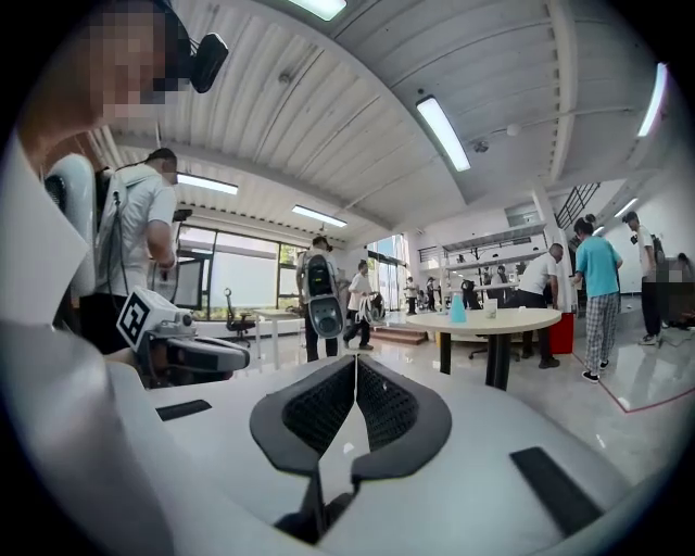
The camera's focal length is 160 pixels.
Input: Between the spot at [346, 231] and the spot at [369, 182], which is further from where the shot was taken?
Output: spot at [346, 231]
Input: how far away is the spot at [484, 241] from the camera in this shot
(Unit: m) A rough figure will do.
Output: 2.5
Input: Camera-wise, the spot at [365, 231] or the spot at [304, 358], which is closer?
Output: spot at [304, 358]
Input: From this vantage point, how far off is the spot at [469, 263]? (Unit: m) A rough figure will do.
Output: 2.5
